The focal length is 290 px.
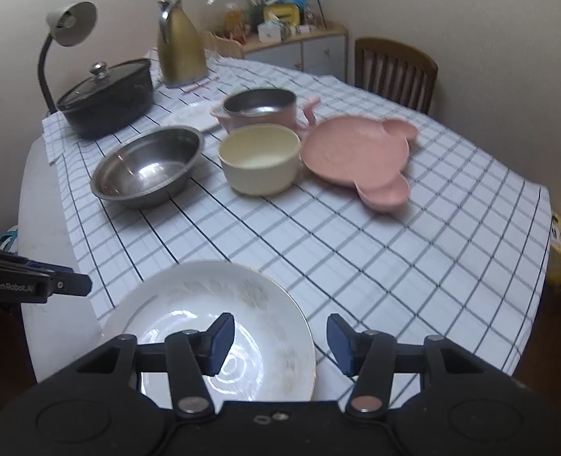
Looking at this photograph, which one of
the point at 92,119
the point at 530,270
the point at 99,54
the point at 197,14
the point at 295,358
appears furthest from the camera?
the point at 197,14

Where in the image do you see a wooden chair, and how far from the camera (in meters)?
[396,73], 1.117 meters

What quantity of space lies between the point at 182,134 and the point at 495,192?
1.773 feet

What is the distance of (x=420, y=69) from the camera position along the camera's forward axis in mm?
956

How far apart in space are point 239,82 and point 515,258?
0.76 meters

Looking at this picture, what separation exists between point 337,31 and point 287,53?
35.1 centimetres

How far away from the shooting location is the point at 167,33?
63.9cm

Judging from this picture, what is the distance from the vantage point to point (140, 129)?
61.0 centimetres

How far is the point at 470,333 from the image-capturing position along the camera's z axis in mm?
250

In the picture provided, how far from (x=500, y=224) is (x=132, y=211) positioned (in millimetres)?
560

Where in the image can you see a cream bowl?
[260, 160]

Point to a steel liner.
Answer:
(260, 109)

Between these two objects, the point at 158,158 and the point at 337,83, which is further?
the point at 337,83

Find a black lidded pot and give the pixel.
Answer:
(106, 97)

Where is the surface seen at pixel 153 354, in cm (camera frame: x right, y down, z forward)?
(-4.0, 3.9, 8.0)

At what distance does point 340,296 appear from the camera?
0.30 metres

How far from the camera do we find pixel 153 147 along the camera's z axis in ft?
1.58

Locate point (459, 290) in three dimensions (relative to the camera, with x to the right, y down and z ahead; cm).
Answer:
(20.5, 6.8, 28.6)

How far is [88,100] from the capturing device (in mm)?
520

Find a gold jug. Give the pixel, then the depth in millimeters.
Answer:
(181,50), 710 millimeters

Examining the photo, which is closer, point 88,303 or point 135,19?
point 88,303

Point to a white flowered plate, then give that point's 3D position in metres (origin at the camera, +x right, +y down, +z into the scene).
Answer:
[209,310], at (-0.073, 0.084, 0.286)

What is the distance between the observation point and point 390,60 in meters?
1.10
